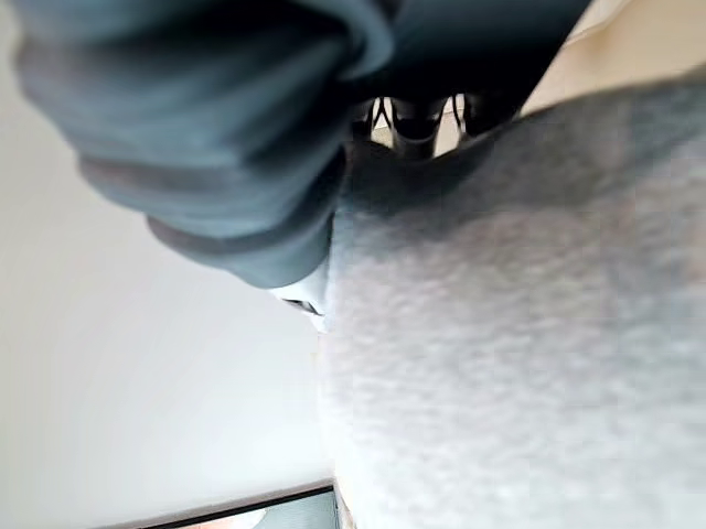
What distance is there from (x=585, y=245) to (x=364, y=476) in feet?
0.227

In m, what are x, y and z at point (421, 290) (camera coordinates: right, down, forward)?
(0.021, 0.002, 0.086)

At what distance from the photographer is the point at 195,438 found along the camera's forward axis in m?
0.910

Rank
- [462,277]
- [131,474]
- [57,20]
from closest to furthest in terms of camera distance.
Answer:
1. [57,20]
2. [462,277]
3. [131,474]

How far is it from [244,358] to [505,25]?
0.948m

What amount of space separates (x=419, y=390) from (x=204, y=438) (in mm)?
986

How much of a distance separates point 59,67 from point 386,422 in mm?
85

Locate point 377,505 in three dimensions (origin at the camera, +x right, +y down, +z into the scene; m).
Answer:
(0.009, 0.050, 0.080)

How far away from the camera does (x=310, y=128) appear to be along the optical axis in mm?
60

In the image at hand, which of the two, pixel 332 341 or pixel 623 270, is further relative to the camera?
pixel 332 341

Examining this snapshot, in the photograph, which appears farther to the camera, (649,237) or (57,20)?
(649,237)

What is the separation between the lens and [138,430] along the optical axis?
874 mm

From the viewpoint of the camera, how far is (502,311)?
7.7cm

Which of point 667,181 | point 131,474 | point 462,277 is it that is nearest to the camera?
point 667,181

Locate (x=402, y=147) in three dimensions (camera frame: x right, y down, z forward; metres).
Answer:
(0.023, -0.047, 0.119)

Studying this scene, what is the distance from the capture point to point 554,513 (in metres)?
0.068

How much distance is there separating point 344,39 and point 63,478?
1133 millimetres

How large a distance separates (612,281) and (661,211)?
0.048 feet

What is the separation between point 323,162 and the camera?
70 mm

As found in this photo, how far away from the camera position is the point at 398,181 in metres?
0.094

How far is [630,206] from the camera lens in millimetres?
66

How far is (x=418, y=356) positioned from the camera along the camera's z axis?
83 millimetres
